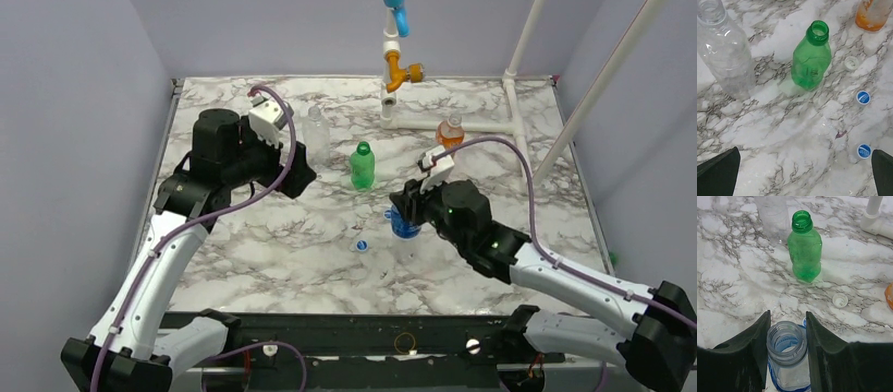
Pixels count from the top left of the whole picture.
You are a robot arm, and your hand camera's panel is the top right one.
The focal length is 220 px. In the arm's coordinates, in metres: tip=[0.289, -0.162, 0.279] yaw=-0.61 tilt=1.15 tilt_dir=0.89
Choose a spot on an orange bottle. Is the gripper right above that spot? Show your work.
Orange bottle: at (876, 9)
Where the gripper would land: (790, 175)
Error right in the picture ≈ 0.152 m
Error up in the picture ≈ 0.305 m
Picture right, in the arm's axes = (cos(yaw), sin(yaw)) = (cos(-0.61), sin(-0.61)) = (0.820, -0.573)
Picture up, in the arm's axes = (-sin(yaw), cos(yaw)) = (0.573, 0.820)
Move = error right * picture right + error up * picture up = 0.152 * (0.820, -0.573) + 0.305 * (0.573, 0.820) = (0.299, 0.163) m
New position = tip + move = (0.289, -0.162) + (0.299, 0.163) = (0.588, 0.001) m
Distance to move = sqrt(0.299^2 + 0.163^2) = 0.341 m
Lined up (within 0.02 m)? 0.341 >= 0.02, so no
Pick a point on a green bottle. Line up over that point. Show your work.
Green bottle: at (811, 58)
Where the gripper would land: (790, 175)
Error right in the picture ≈ 0.021 m
Error up in the picture ≈ 0.162 m
Picture right, in the arm's axes = (cos(yaw), sin(yaw)) = (cos(-0.61), sin(-0.61)) = (0.820, -0.573)
Picture up, in the arm's axes = (-sin(yaw), cos(yaw)) = (0.573, 0.820)
Move = error right * picture right + error up * picture up = 0.021 * (0.820, -0.573) + 0.162 * (0.573, 0.820) = (0.110, 0.121) m
New position = tip + move = (0.289, -0.162) + (0.110, 0.121) = (0.399, -0.041) m
Distance to move = sqrt(0.110^2 + 0.121^2) = 0.164 m
Lined up already (within 0.02 m)? 0.164 >= 0.02, so no
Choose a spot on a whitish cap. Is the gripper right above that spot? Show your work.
Whitish cap: at (851, 62)
Where the gripper would land: (790, 175)
Error right in the picture ≈ 0.121 m
Error up in the picture ≈ 0.232 m
Picture right, in the arm's axes = (cos(yaw), sin(yaw)) = (cos(-0.61), sin(-0.61)) = (0.820, -0.573)
Picture up, in the arm's axes = (-sin(yaw), cos(yaw)) = (0.573, 0.820)
Move = error right * picture right + error up * picture up = 0.121 * (0.820, -0.573) + 0.232 * (0.573, 0.820) = (0.232, 0.121) m
New position = tip + move = (0.289, -0.162) + (0.232, 0.121) = (0.521, -0.041) m
Distance to move = sqrt(0.232^2 + 0.121^2) = 0.262 m
Lined up (within 0.02 m)? 0.262 >= 0.02, so no
